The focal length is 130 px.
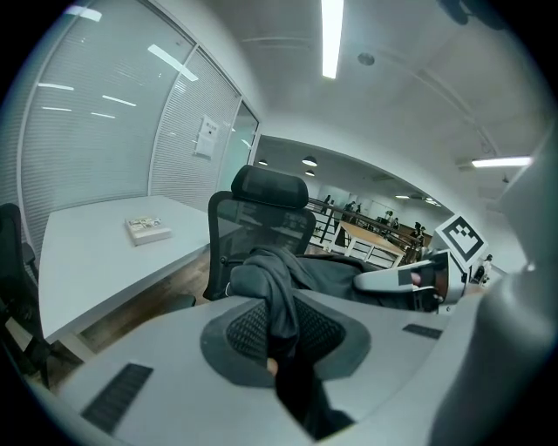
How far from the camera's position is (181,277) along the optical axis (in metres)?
1.102

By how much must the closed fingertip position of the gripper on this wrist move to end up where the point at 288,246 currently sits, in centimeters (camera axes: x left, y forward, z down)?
(-3.4, 53.1, 5.2)

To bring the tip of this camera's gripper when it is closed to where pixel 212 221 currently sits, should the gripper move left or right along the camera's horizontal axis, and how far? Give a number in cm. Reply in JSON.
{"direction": "left", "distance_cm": 30.6}

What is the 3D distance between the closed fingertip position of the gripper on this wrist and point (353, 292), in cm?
9.7

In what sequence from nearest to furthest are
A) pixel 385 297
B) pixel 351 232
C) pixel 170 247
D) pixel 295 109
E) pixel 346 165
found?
pixel 385 297, pixel 170 247, pixel 351 232, pixel 295 109, pixel 346 165

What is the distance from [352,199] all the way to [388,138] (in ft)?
6.488

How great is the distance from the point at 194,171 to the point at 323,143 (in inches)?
95.77

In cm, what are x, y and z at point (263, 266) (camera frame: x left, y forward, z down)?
(1.3, 10.7, 3.5)

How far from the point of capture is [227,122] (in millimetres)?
1551

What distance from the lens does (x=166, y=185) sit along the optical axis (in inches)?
42.02

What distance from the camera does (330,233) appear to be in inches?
114.95

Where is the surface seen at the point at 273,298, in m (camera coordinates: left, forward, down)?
(0.005, 0.095, 0.058)

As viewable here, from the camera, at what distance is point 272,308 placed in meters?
0.094

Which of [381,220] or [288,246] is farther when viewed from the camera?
[381,220]

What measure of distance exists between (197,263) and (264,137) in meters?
2.880

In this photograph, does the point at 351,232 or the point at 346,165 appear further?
the point at 346,165

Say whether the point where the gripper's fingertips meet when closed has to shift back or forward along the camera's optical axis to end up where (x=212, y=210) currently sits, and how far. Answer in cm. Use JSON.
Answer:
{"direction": "forward", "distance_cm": 43.1}

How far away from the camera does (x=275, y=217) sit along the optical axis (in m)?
0.618

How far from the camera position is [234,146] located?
2.028 m

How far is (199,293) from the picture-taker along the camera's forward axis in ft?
3.351

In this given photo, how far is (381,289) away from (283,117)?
10.924ft

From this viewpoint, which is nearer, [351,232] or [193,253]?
[193,253]

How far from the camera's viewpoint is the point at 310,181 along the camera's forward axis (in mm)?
3791

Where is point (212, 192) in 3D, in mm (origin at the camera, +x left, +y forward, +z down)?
(1032, 1855, -504)

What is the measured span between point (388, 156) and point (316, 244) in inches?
99.50

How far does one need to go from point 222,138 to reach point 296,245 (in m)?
1.912

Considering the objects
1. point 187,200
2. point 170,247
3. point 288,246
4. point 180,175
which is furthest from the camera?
point 187,200
